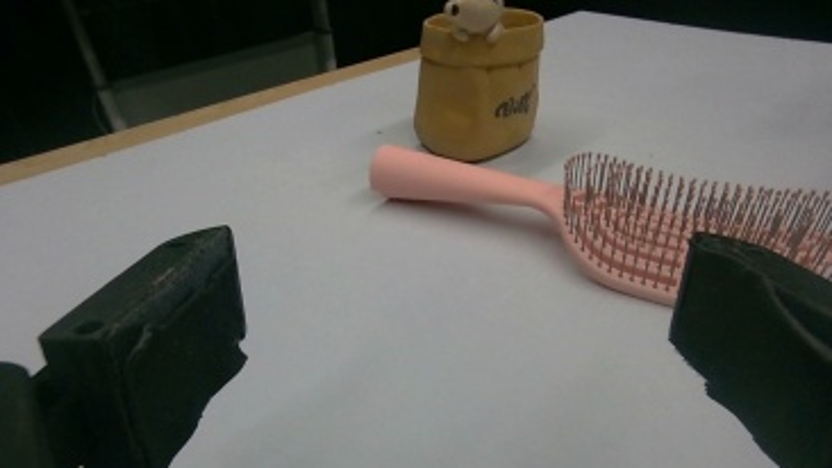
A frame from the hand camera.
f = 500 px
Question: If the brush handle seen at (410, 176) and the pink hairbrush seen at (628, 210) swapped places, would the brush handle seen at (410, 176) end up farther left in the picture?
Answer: no

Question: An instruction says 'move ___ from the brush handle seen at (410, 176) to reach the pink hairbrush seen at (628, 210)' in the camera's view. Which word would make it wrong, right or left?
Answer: left

